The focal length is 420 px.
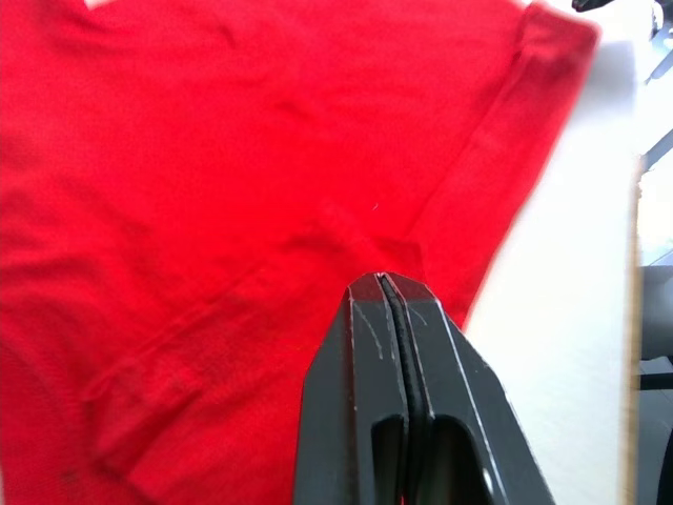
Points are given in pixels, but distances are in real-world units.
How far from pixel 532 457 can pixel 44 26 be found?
332mm

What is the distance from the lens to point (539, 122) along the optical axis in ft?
0.753

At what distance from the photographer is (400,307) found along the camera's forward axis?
0.074 m

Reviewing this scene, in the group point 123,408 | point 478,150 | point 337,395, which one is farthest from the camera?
point 478,150

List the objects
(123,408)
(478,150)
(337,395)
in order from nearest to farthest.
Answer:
(337,395), (123,408), (478,150)

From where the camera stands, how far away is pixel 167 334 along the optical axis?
148 millimetres

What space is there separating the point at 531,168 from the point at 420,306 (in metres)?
0.165

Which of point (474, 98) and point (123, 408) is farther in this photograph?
point (474, 98)

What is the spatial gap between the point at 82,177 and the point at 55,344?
0.086m

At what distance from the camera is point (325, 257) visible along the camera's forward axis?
0.521 feet

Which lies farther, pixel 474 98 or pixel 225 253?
pixel 474 98

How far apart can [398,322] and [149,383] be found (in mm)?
102

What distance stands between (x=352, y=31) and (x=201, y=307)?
0.696 ft

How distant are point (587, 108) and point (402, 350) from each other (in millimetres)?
248

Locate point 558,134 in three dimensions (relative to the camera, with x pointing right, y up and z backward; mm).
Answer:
(123, 65, -226)

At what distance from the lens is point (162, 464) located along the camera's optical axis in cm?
12.4

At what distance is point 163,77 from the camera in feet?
0.787

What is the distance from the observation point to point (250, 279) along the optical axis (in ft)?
0.533

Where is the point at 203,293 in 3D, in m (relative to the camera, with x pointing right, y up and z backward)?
(-0.051, -0.016, -0.159)

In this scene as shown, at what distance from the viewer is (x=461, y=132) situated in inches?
8.70

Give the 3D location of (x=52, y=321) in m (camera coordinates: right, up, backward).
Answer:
(-0.105, -0.026, -0.151)

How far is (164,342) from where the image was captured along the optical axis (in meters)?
0.146

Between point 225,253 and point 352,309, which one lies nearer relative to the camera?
point 352,309
